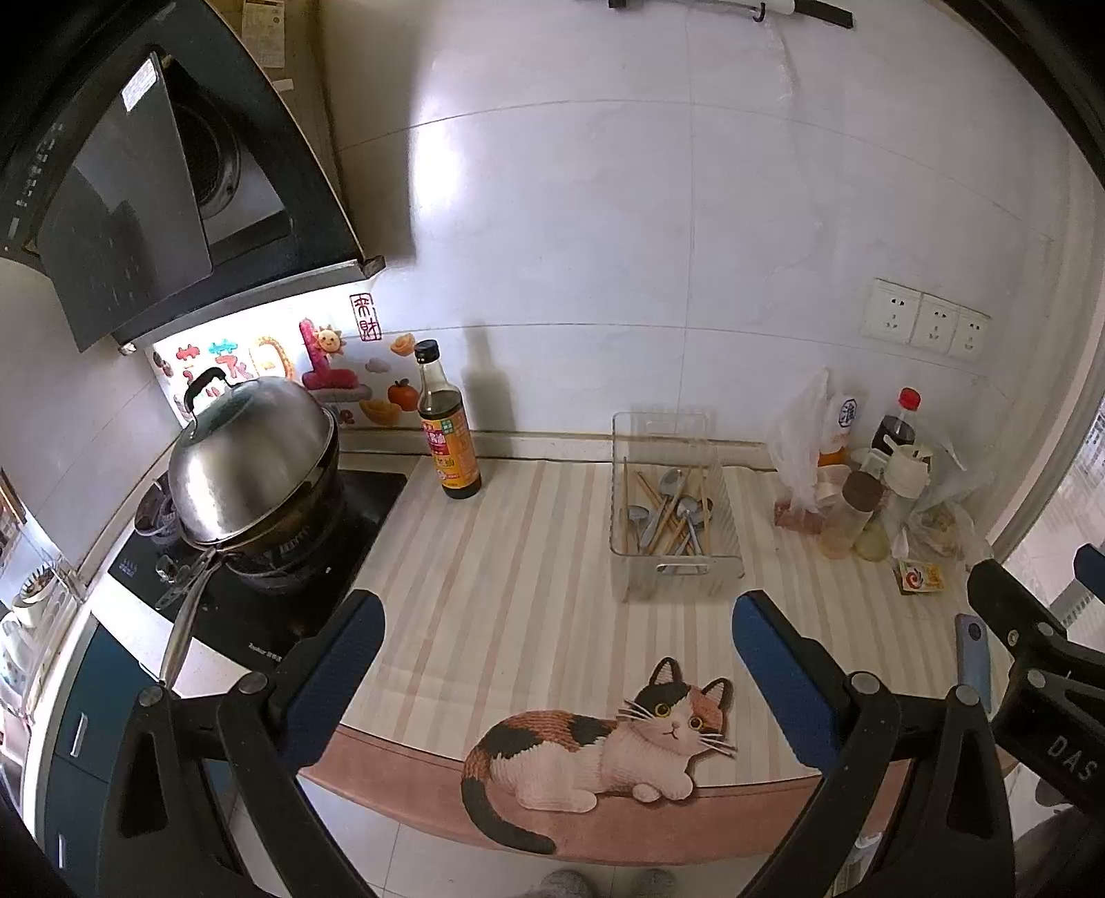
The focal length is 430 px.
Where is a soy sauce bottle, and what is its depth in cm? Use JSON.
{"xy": [446, 432], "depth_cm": 54.7}
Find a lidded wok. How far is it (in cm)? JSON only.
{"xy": [253, 470], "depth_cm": 41.0}
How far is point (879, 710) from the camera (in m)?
0.06
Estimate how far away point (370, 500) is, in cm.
63.3
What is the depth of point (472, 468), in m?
0.61
